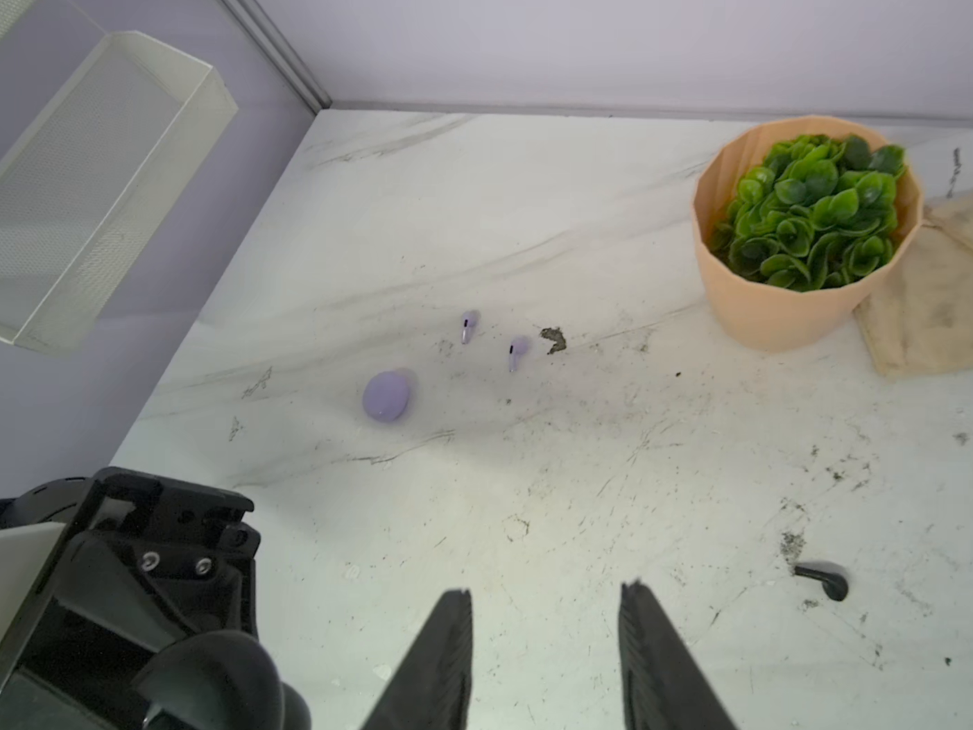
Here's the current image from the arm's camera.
[request] If I crop the image to keep only what lies right of the gripper, will the potted green plant still be in the crop?
[reply] yes
[request] To get the potted green plant farther from the gripper, should someone slide it right or left in the camera image?
[reply] right
